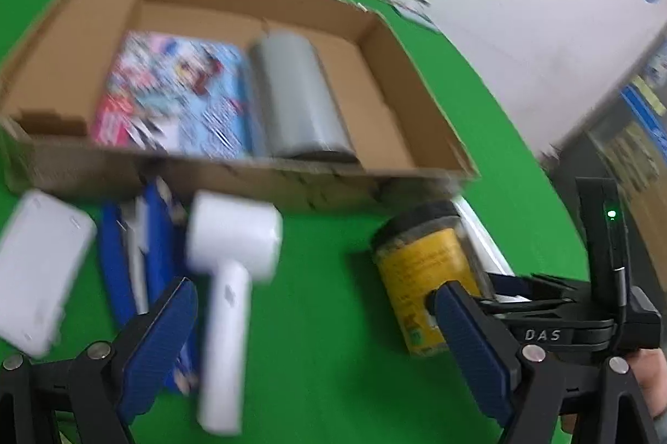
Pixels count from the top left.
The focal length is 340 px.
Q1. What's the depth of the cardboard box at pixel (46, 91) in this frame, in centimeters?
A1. 18 cm.

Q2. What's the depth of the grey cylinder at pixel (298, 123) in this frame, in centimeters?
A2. 24 cm.

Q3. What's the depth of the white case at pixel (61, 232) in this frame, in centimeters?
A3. 18 cm.

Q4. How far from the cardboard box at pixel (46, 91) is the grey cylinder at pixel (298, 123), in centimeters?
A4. Around 20 cm, point to point.

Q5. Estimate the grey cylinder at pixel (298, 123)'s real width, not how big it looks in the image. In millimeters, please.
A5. About 70 mm.

